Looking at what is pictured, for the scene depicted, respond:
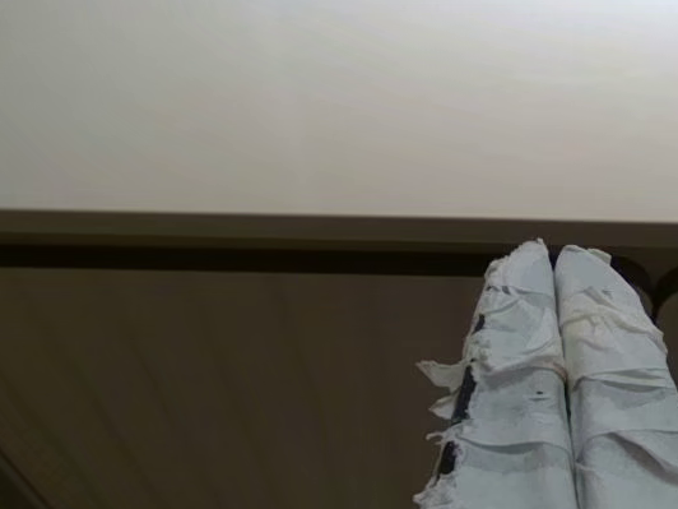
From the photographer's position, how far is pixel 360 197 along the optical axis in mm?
407

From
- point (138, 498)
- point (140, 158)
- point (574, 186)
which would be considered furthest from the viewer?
point (138, 498)

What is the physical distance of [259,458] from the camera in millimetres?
561

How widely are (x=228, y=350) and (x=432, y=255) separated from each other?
13.9cm

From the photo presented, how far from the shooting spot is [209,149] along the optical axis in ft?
1.471

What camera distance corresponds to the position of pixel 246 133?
1.485 feet

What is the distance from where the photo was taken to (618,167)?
0.394m

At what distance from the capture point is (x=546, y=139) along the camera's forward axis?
0.416 meters

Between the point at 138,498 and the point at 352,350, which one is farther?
the point at 138,498

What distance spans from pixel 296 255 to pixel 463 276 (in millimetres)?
86

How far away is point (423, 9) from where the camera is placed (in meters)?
0.504

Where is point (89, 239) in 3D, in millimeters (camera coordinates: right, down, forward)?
(-125, -6, 457)

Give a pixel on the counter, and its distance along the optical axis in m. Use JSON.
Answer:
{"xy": [558, 73], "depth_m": 0.451}

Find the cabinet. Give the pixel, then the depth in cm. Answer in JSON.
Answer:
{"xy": [175, 431], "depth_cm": 55.5}

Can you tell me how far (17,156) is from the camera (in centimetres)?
46.5

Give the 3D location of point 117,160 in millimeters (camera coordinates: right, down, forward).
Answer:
(-109, -47, 452)

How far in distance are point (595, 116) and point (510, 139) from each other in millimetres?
48

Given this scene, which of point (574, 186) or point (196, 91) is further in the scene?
point (196, 91)

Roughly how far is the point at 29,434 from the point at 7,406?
3.1 cm
